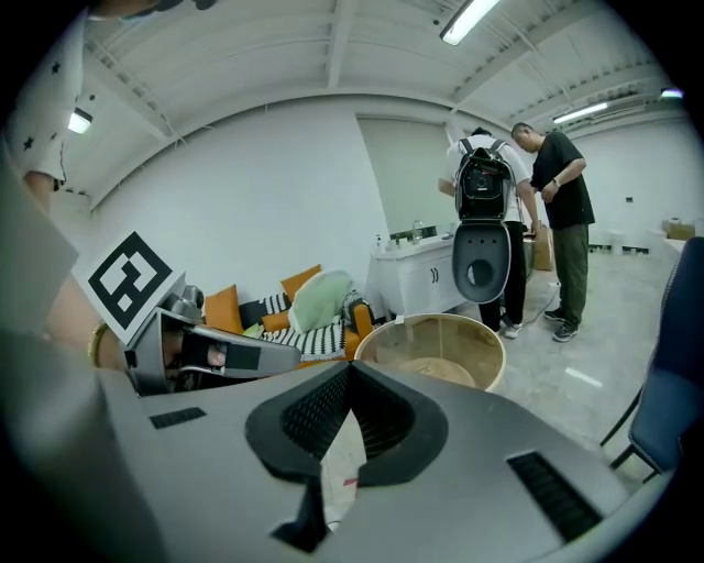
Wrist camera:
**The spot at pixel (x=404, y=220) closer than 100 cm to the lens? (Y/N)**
N

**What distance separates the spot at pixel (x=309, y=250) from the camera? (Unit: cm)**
approx. 152.4 cm

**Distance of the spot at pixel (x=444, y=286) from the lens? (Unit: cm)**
approx. 138.5 cm

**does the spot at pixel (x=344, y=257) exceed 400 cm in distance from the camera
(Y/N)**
N

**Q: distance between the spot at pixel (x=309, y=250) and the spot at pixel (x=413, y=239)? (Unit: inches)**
approx. 45.2 in

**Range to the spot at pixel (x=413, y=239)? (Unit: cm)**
approx. 179.6 cm

